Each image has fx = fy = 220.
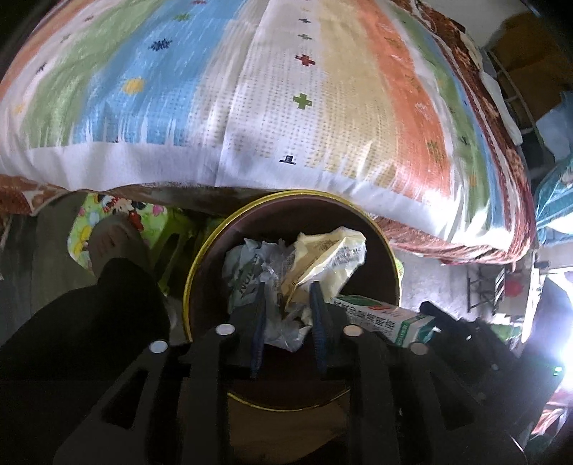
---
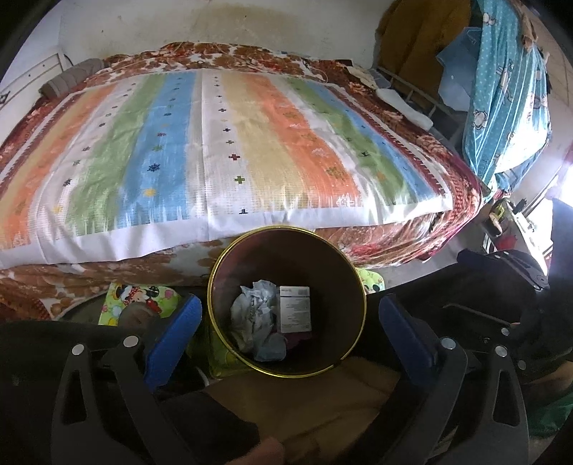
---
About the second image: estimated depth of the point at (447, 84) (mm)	726
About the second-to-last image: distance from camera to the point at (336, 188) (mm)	213
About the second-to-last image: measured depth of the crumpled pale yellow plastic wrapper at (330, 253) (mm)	124
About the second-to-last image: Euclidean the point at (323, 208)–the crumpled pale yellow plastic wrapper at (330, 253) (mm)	116
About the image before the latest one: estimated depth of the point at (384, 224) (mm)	273
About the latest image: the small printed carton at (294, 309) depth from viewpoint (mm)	447
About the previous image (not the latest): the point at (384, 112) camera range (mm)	195
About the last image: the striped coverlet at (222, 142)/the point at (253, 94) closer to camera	striped coverlet at (222, 142)
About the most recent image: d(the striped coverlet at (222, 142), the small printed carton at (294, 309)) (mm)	372
